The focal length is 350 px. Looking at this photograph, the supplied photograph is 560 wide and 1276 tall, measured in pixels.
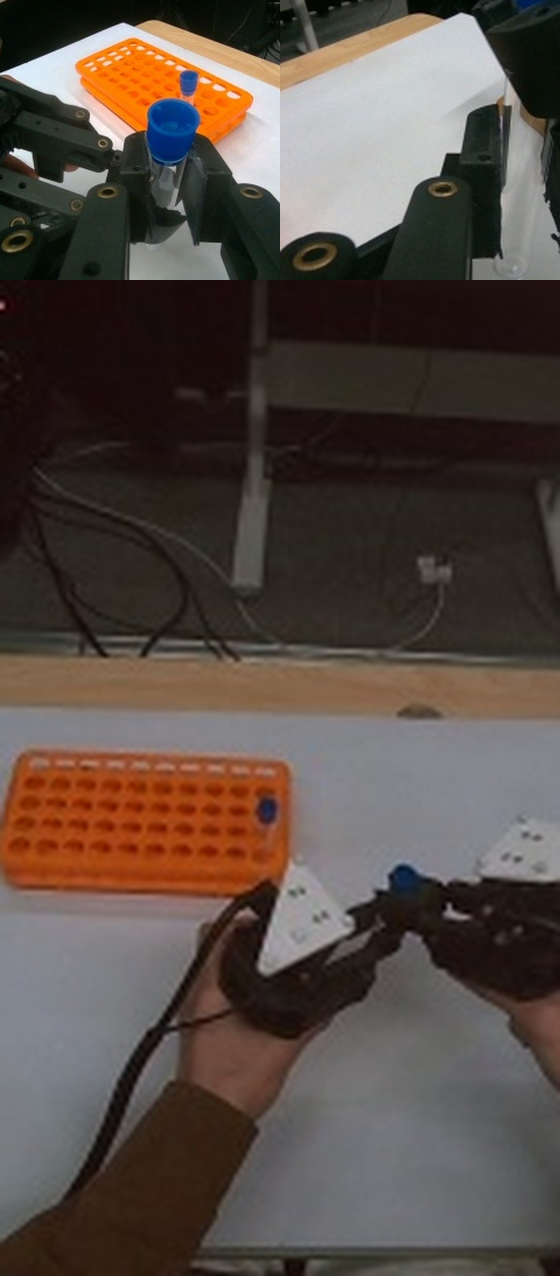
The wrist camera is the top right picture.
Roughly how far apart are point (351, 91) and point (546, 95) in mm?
335

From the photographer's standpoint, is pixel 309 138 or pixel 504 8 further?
pixel 309 138

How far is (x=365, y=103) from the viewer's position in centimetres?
36.3

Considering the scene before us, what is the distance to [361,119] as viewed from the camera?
13.53 inches

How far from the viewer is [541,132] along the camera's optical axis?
0.078 m

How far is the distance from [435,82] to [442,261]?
0.337 metres

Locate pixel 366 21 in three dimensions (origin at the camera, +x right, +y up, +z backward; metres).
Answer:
(-0.305, 0.710, -2.151)

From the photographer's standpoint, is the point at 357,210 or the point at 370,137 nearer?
the point at 357,210

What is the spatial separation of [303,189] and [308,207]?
19 mm

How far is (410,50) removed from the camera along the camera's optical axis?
446 millimetres

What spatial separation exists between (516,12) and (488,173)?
34mm

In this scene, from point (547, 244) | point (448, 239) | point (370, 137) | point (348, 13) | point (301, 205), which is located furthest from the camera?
point (348, 13)

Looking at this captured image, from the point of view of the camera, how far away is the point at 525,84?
0.064m

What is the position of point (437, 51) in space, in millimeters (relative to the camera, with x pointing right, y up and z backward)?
(23, 110, -436)

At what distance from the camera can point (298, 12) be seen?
165.8 centimetres

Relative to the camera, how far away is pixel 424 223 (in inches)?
2.50

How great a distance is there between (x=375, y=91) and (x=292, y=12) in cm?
200.1

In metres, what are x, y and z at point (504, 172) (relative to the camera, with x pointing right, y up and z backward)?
(0.022, -0.008, -0.087)

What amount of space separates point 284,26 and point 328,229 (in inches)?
84.27

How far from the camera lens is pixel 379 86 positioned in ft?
1.265

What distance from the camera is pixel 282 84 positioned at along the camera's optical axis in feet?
1.466

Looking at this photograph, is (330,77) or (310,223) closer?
(310,223)

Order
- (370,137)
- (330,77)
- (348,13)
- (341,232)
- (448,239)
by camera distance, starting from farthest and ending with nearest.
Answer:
(348,13), (330,77), (370,137), (341,232), (448,239)
